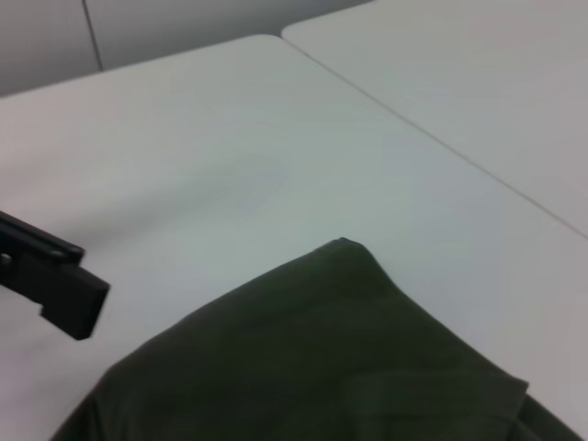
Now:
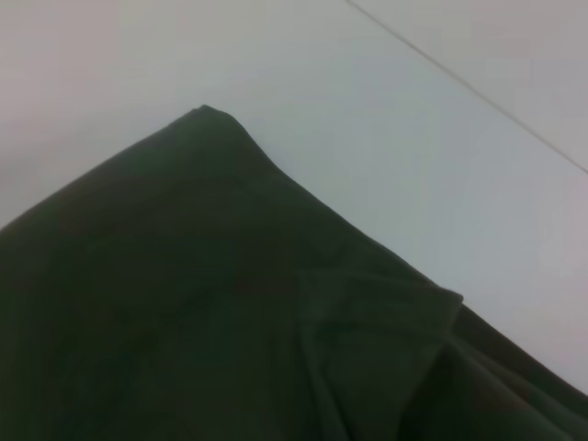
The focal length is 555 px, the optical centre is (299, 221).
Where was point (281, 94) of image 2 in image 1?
[412, 230]
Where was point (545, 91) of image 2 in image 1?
out of view
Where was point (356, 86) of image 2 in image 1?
[481, 227]
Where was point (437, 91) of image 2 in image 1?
[559, 233]
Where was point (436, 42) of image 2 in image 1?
[559, 193]
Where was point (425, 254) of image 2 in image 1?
[542, 375]
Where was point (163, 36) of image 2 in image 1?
[320, 185]
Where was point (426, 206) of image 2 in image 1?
[544, 332]
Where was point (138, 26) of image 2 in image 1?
[301, 177]
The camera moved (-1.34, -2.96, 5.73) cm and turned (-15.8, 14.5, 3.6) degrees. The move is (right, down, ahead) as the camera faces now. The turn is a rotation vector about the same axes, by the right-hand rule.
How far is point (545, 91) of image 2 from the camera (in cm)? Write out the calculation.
Match in image 1: out of view, so can't triangulate
Estimated depth ≈ 37.9 cm
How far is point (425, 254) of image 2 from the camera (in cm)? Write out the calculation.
Match in image 1: (542, 375)
Lens distortion: small
With the camera's turn undone = (542, 375) rotated by (15.8, -14.5, -3.6) degrees = (386, 203)
Shift in y = 203 - 254 = -51 px
Pixels from centre = 203 - 221 = -18 px
Depth = (focal length × move down - pixels from centre × move ahead) / shift = (555 × (-2.96) - (-18) × 5.73) / (-51) = (-1642.8 - (-103.14)) / (-51) = -1539.66 / (-51) = 30.2 cm
